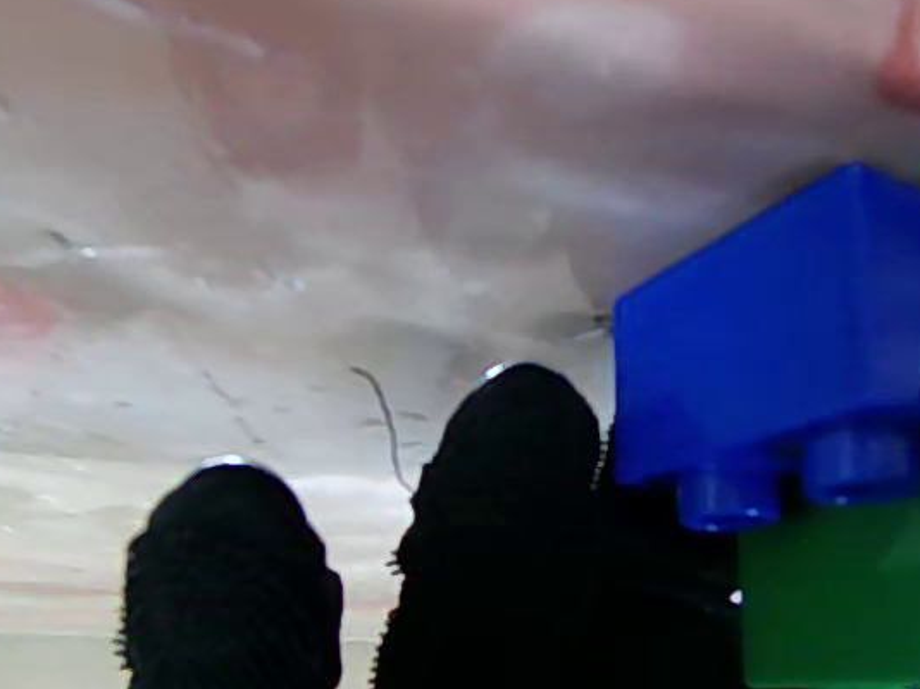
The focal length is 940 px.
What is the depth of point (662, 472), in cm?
8.6
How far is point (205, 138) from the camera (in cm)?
7.0
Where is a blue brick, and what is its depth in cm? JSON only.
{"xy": [864, 331], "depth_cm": 6.8}
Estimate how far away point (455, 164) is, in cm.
7.4
